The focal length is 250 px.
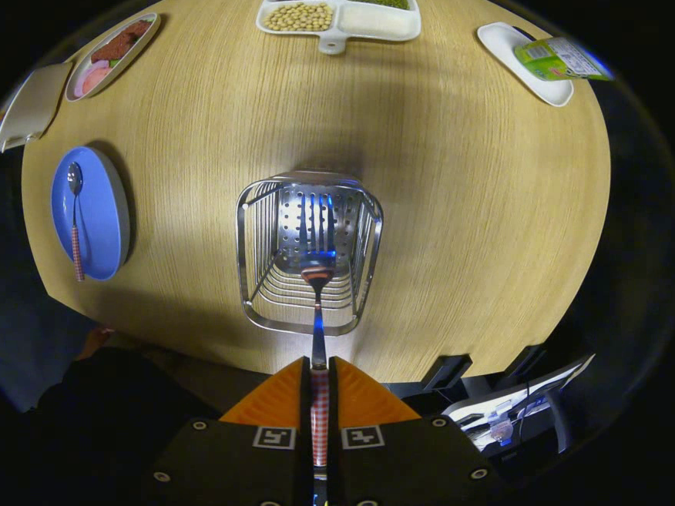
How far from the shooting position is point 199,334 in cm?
30.8

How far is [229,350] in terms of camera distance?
1.043ft

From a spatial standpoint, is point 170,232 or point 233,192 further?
point 170,232

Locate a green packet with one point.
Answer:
(560,58)

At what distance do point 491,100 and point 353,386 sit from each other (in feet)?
0.919

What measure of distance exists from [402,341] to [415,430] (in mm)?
243

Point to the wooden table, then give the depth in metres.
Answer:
(437, 202), 0.212 metres

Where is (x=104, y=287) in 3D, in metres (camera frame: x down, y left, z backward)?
(0.065, 0.392, -0.287)

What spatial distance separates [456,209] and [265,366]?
34.4 cm

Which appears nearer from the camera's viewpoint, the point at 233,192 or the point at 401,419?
the point at 401,419

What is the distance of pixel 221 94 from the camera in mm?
172

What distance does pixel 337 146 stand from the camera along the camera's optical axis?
0.195 metres

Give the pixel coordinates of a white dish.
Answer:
[510,48]

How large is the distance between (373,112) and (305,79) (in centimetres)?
6.8

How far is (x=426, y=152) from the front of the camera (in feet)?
0.631

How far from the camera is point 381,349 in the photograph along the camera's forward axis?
11.72 inches

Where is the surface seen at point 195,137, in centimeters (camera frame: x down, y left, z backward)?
(-13.0, 13.4, -19.2)

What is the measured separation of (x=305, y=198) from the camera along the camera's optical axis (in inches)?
7.32

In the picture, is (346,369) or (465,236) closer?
(346,369)

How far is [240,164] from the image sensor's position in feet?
0.671
